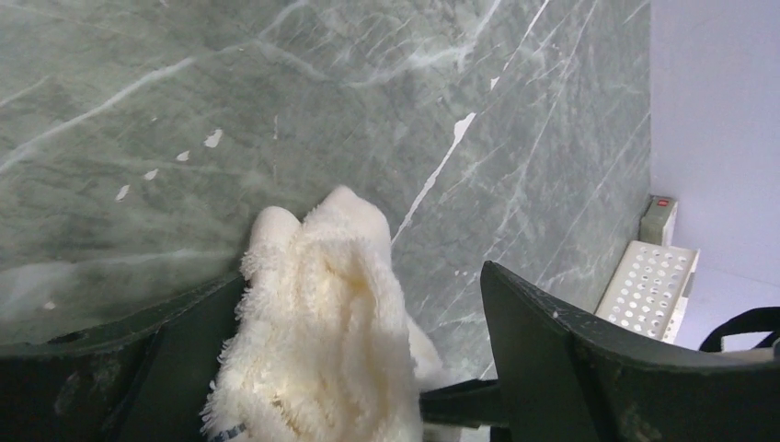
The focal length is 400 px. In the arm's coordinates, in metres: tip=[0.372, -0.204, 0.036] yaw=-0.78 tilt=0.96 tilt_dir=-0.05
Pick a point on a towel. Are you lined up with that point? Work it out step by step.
Towel: at (331, 361)
Where the gripper would land if it went straight down: (321, 248)
Gap right in the picture ≈ -0.028 m (measured parallel to the ground, though from here the point appears right of the landing spot)
Gap up in the picture ≈ -0.020 m
Picture right, in the arm's axes = (cos(yaw), sin(yaw)) = (cos(-0.78), sin(-0.78)) = (0.711, -0.703)
Picture up, in the arm's axes = (-sin(yaw), cos(yaw)) = (0.703, 0.711)
Move = gap right · picture right + gap up · picture up = -0.028 · (0.711, -0.703) + (-0.020) · (0.703, 0.711) = (-0.034, 0.005) m
New position = tip + move = (0.372, -0.204) + (-0.034, 0.005) = (0.338, -0.199) m
Distance to move = √((-0.034)² + 0.005²) = 0.034 m
Lined up (within 0.02 m)? 0.034 ≥ 0.02, so no
